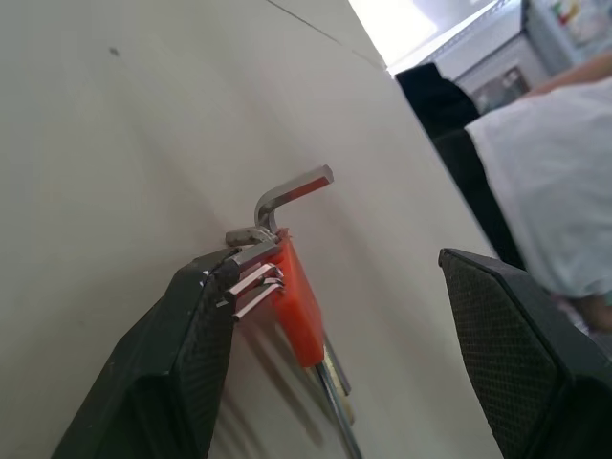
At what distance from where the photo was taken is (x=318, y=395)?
4.38 inches

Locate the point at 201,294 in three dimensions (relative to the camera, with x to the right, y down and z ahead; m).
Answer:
(-0.020, 0.012, 0.071)

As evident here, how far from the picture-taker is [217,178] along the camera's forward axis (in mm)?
118

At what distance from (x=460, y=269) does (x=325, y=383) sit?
0.158 feet

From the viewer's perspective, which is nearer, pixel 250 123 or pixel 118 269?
pixel 118 269

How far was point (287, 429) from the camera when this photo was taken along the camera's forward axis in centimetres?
9.6

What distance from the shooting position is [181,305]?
68 millimetres

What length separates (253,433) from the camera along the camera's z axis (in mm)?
86

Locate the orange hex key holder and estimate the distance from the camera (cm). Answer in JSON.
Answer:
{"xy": [298, 306], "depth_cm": 9.6}

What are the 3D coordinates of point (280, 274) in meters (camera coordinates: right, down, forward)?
(-0.007, 0.012, 0.102)

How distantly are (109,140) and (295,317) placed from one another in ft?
0.212

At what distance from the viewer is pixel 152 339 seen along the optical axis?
0.063 m

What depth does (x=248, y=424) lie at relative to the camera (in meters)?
0.085

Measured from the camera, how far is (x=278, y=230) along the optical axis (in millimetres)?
121

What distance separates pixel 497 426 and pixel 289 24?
0.264 m

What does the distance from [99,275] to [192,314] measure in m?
0.020

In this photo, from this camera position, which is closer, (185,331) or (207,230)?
(185,331)

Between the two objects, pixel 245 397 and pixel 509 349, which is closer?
pixel 509 349
